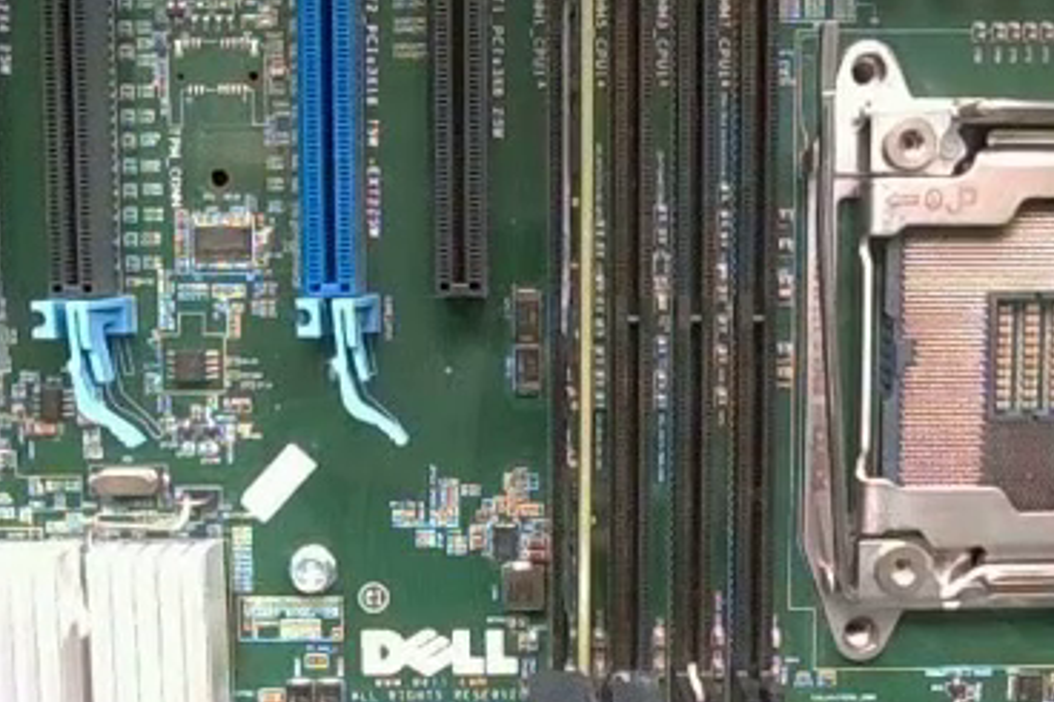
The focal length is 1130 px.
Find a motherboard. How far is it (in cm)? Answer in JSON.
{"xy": [542, 164], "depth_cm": 18.7}
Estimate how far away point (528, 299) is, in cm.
18.9
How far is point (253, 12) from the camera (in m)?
0.185
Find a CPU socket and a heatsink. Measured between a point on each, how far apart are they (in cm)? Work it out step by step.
CPU socket: pixel (1032, 279), depth ~ 18.7 cm
Heatsink: pixel (90, 651), depth ~ 18.5 cm
Gap in the image plane ~ 16.8 cm
Depth gap = 18.7 - 18.5 = 0.2 cm
Straight-line distance = sqrt(gap in the image plane**2 + depth gap**2) = sqrt(16.8**2 + 0.2**2) = 16.8 cm
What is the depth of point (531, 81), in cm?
18.6
